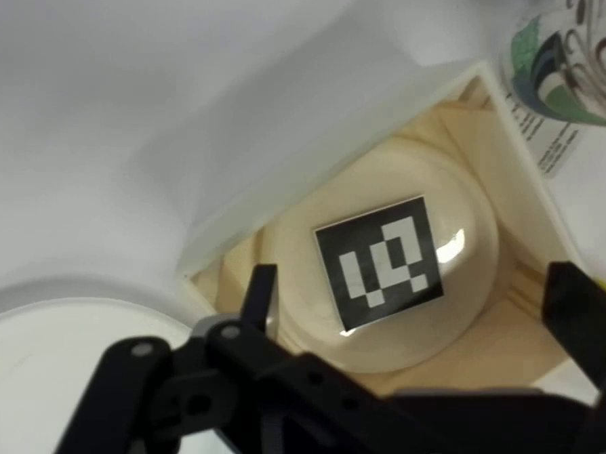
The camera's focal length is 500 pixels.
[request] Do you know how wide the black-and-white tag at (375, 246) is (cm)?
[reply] 5.7 cm
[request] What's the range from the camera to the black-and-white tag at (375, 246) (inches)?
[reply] 9.9 in
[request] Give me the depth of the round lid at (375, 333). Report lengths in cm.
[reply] 26.3 cm
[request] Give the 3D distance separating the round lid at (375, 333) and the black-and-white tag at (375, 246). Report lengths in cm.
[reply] 4.9 cm
